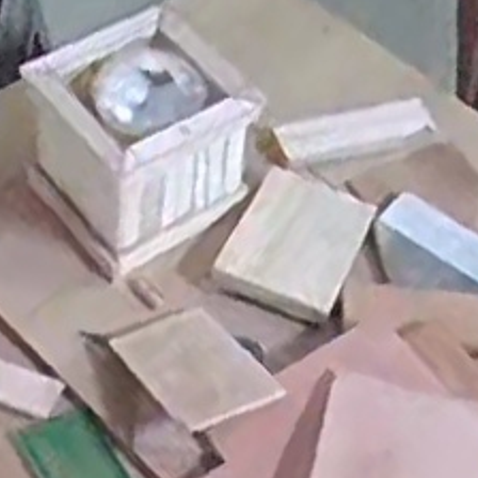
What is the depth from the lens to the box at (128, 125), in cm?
78.9
